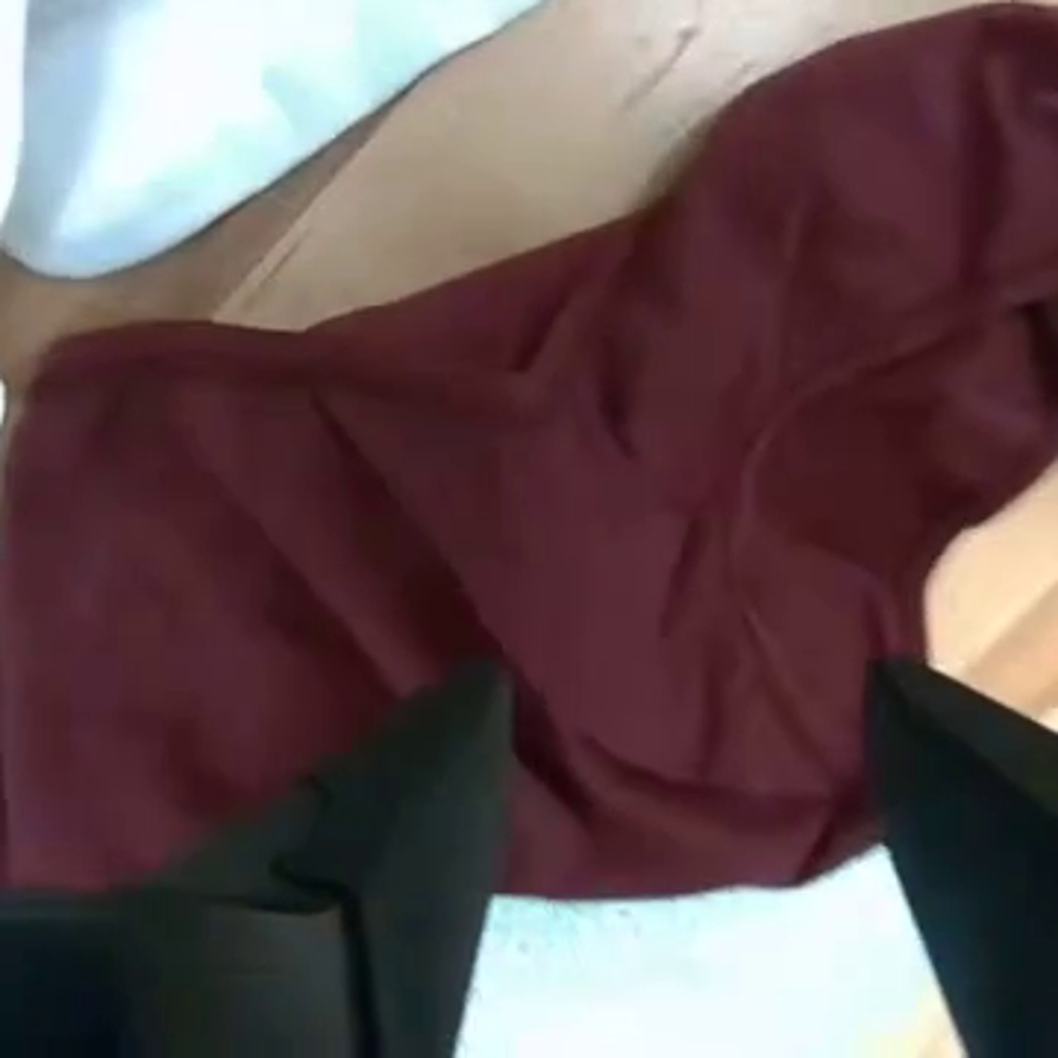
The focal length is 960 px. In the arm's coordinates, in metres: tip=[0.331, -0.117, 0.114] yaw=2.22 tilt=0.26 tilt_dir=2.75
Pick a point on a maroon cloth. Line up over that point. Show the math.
Maroon cloth: at (618, 504)
Where the gripper would land: (588, 586)
Error right in the image ≈ 0.007 m
Error up in the image ≈ 0.012 m
Image right, in the arm's axes = (cos(yaw), sin(yaw)) = (cos(2.22), sin(2.22)) = (-0.605, 0.797)
Image up, in the arm's axes = (-sin(yaw), cos(yaw)) = (-0.797, -0.605)
Move = error right × image right + error up × image up = 0.007 × (-0.605, 0.797) + 0.012 × (-0.797, -0.605) = (-0.014, -0.002) m
Target = tip + move = (0.331, -0.117) + (-0.014, -0.002) = (0.317, -0.119) m
Distance to move = √((-0.014)² + (-0.002)²) = 0.014 m
Lined up before the move (within 0.02 m)? 0.014 < 0.02, so yes
